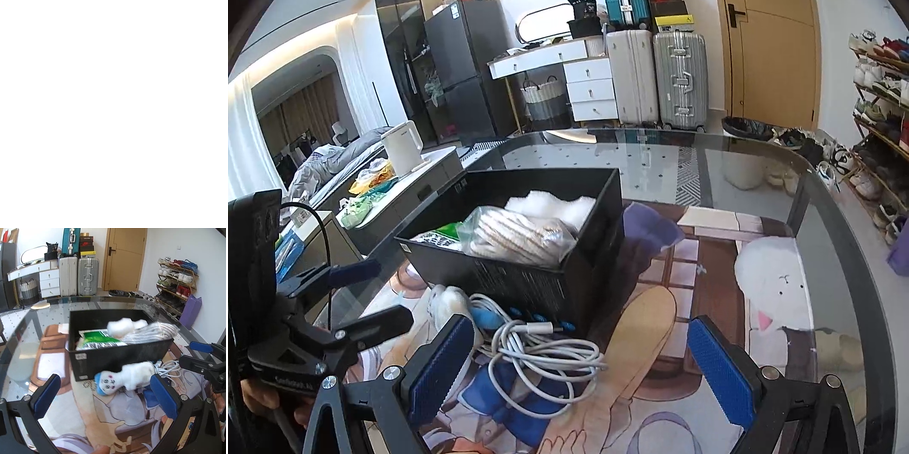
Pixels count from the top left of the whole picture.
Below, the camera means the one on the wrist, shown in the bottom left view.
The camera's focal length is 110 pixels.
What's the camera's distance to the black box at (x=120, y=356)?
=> 15.1cm.
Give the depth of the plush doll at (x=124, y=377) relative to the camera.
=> 13.8cm.
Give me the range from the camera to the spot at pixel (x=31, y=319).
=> 29.9cm.
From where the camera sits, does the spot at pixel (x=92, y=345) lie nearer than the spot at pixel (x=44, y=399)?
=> No.
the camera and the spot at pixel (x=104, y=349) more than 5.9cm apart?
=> Yes.
